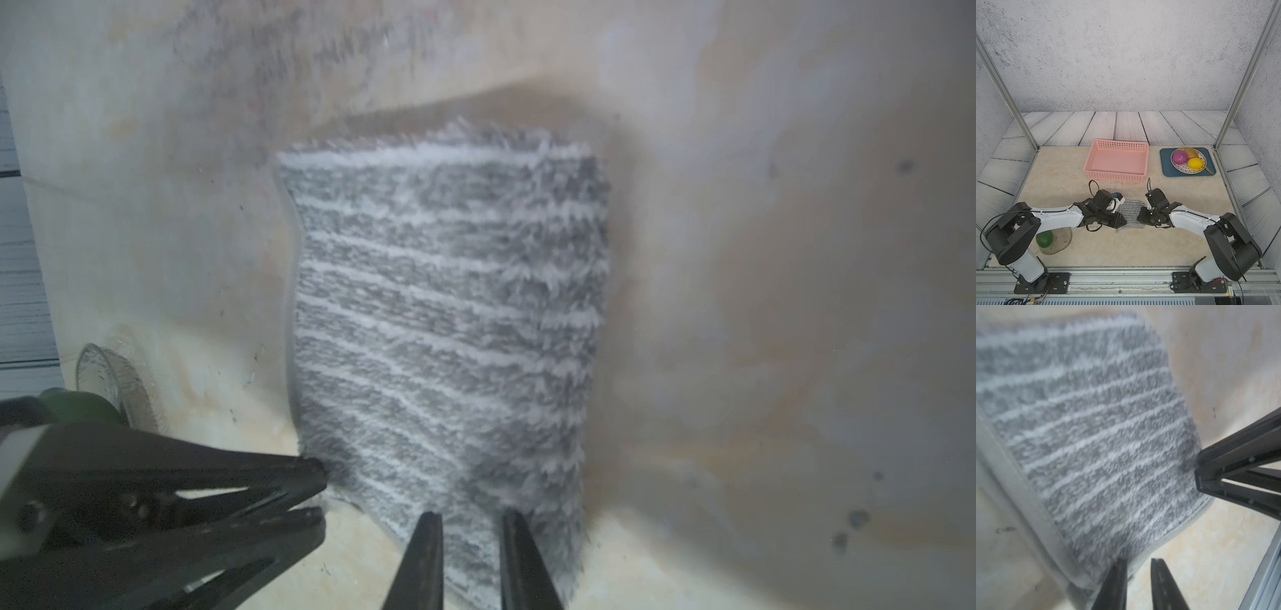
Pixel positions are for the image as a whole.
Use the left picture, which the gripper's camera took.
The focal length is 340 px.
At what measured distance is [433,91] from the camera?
0.359 ft

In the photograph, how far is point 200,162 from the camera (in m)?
0.194

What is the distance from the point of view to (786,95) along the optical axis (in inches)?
2.74

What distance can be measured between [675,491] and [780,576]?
2.7cm

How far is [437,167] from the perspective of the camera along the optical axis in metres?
0.088

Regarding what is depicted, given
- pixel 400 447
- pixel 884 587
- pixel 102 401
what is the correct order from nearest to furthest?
pixel 884 587 < pixel 400 447 < pixel 102 401

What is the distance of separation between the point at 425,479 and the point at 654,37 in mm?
133

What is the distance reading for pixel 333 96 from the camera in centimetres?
13.4

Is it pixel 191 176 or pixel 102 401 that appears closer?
pixel 191 176

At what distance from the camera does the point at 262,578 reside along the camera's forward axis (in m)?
0.116

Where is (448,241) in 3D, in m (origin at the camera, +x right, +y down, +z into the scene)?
(-0.009, -0.019, 0.092)

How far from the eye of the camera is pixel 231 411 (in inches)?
8.66

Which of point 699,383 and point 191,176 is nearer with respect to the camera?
point 699,383

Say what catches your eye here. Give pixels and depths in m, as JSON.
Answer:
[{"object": "cloth", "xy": [449, 318], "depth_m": 0.098}]

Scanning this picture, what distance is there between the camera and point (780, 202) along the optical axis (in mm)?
72

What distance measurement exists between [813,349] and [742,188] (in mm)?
36

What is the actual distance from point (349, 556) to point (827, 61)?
0.240 metres

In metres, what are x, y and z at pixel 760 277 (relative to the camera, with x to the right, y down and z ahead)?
(0.062, -0.008, 0.076)
